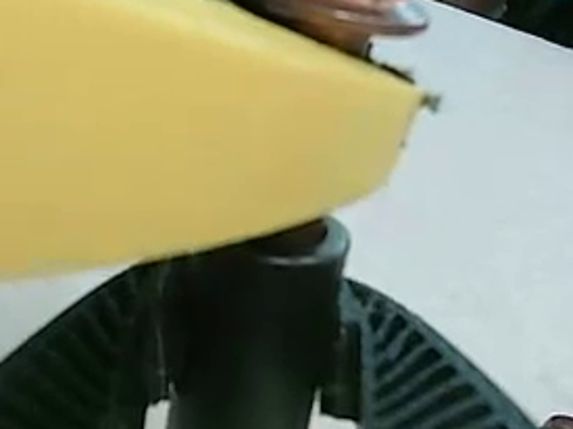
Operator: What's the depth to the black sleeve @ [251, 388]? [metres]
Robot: It's roughly 0.124 metres from the lens.
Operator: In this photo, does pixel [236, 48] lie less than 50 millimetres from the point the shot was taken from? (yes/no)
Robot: No.
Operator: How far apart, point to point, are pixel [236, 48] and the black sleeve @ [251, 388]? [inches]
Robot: Just about 2.2 inches.
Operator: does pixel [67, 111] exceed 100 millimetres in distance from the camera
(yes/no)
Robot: No.
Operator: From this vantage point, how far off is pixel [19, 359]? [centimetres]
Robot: Estimated at 11.1 centimetres.
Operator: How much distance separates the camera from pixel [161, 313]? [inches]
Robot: Somewhere near 5.0 inches.
